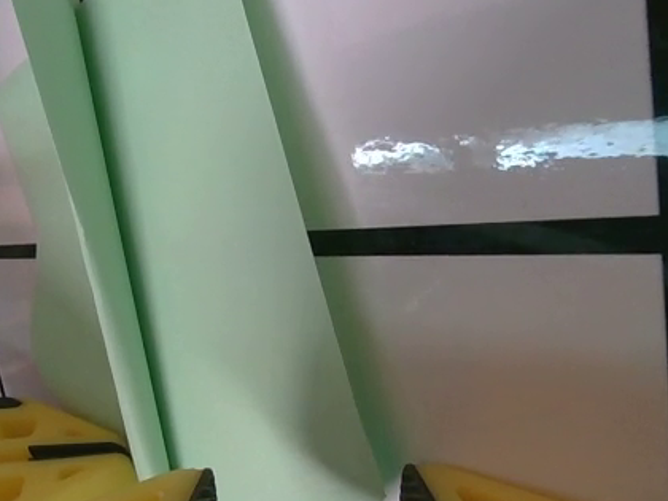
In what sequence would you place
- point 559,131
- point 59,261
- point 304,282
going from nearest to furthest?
point 559,131, point 304,282, point 59,261

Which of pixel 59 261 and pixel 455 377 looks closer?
pixel 455 377

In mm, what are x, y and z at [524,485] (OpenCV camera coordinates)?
(24, 30, 82)

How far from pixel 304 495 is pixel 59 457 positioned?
66mm

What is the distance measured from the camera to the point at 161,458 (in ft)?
0.44

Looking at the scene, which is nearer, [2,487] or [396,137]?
[396,137]

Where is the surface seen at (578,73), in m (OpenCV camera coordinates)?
(0.025, -0.018, 0.067)

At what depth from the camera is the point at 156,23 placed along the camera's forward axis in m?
0.11

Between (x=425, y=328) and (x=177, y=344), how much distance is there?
60 mm

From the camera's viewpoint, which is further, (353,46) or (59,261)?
(59,261)

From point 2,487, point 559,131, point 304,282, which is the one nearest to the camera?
point 559,131

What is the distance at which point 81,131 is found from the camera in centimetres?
12.1

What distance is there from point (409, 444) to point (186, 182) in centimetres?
5.9

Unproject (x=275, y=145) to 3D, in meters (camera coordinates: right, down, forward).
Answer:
(-0.009, -0.016, 0.097)

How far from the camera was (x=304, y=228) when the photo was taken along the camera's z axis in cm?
9.7

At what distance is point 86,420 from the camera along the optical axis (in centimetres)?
16.3

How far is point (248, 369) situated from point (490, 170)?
0.06 metres

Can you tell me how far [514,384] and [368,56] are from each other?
4.6 centimetres

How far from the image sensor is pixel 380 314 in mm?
91

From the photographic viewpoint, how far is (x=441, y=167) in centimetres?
8.0

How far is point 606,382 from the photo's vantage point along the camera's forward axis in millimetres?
72

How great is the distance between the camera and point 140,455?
5.20 inches
